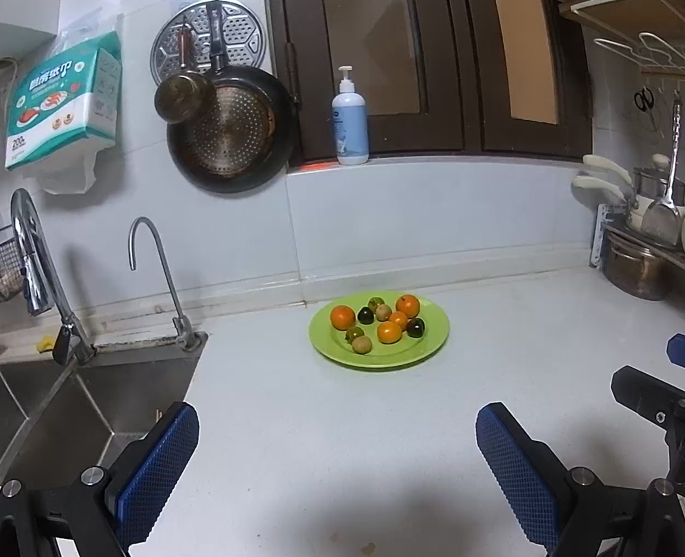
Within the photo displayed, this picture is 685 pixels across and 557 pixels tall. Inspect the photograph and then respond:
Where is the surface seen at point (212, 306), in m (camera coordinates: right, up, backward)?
(-0.257, -0.053, -0.634)

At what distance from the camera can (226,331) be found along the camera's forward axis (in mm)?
581

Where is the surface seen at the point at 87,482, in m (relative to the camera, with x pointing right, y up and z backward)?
(-0.066, -0.050, -0.056)

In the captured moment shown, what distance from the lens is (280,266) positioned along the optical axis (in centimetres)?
63.5

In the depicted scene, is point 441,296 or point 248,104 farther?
point 441,296

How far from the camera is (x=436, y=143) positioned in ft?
2.09

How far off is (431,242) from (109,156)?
2.139ft

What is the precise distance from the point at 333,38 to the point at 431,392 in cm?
65.1

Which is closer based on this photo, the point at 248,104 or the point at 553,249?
the point at 248,104

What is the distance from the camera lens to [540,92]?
0.61m

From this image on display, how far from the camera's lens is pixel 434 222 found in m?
0.63

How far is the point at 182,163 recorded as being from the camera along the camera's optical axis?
50.5 centimetres

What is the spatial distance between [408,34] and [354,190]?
0.37 metres

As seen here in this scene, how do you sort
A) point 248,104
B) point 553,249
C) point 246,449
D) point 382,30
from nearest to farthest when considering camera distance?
point 246,449
point 248,104
point 382,30
point 553,249

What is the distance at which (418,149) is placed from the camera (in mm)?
640

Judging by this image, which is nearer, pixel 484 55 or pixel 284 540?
pixel 284 540

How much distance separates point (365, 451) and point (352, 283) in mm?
367

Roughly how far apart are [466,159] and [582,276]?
0.39 metres

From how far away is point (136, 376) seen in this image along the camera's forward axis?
49.6 cm

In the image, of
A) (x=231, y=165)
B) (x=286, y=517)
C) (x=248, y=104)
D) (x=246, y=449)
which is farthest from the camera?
(x=231, y=165)

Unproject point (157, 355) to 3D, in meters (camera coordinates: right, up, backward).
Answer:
(-0.345, -0.138, -0.550)

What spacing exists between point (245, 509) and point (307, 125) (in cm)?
61.6

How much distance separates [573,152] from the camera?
2.164 feet
